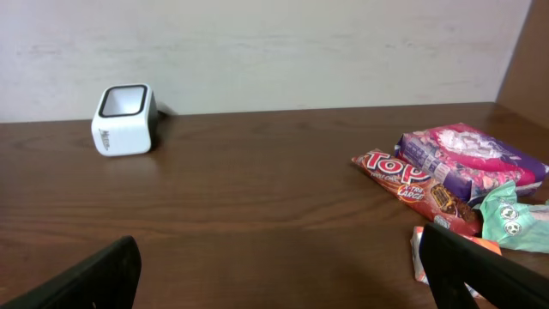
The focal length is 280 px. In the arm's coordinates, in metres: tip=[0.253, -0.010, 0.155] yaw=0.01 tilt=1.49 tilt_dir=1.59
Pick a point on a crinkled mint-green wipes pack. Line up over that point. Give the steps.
Crinkled mint-green wipes pack: pixel (515, 227)
Spot straight below the gripper: below the image
Gap right in the image ≈ 0.236 m
Gap up in the image ≈ 0.139 m
Image right, in the arm's axes = (cos(yaw), sin(yaw)) = (cos(0.01), sin(0.01)) = (1.000, 0.010)
Image up, in the arm's axes = (-sin(yaw), cos(yaw)) = (-0.010, 1.000)
Move = gap right · image right + gap up · image up = 0.236 · (1.000, 0.010) + 0.139 · (-0.010, 1.000) = (0.235, 0.141) m
New position = tip + move = (0.253, -0.010) + (0.235, 0.141) = (0.488, 0.131) m
Length of the move = √(0.235² + 0.141²) = 0.274 m
Lined up before moving (within 0.02 m)? 0.274 ≥ 0.02, so no
